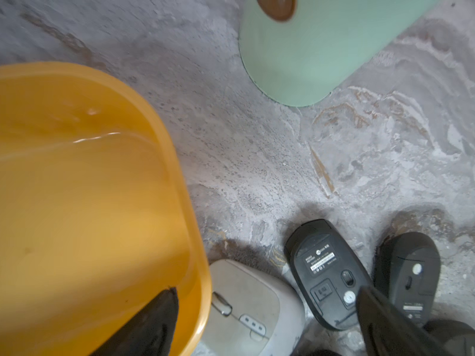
right of the claw: the yellow storage box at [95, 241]? Return a boolean.
false
By how much should the gripper move forward to bring its tips level with the yellow storage box? Measure in m.
0.053 m
